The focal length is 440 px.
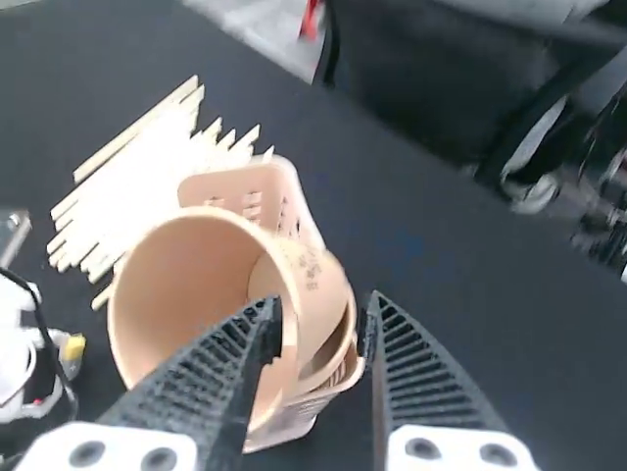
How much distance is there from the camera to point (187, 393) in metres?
0.090

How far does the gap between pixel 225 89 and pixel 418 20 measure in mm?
234

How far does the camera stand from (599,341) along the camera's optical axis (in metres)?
0.401

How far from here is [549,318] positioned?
0.407m

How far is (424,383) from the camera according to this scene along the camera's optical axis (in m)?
0.093

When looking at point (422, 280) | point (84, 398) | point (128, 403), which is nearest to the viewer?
point (128, 403)

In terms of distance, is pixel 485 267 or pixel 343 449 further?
pixel 485 267

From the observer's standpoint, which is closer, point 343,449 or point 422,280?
point 343,449

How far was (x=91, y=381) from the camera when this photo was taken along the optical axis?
0.340 meters

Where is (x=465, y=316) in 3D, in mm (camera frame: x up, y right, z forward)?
(-78, 141, 400)

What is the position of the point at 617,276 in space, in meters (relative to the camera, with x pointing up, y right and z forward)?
(-0.046, 0.303, 0.437)

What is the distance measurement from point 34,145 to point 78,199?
0.087 meters

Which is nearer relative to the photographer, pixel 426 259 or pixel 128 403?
pixel 128 403

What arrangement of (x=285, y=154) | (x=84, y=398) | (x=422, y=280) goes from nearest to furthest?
(x=84, y=398) < (x=422, y=280) < (x=285, y=154)

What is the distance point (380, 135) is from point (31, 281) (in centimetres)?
36.9

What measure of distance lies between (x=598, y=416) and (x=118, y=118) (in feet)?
1.748

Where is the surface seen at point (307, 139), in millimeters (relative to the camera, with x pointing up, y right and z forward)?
(98, -1, 487)

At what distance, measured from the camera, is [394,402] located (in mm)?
88

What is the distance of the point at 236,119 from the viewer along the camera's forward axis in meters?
0.493

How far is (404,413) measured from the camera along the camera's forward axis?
8.6cm

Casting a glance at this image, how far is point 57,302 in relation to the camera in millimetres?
369

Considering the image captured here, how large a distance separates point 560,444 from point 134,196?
427 mm

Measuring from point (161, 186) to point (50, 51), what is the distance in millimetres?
240
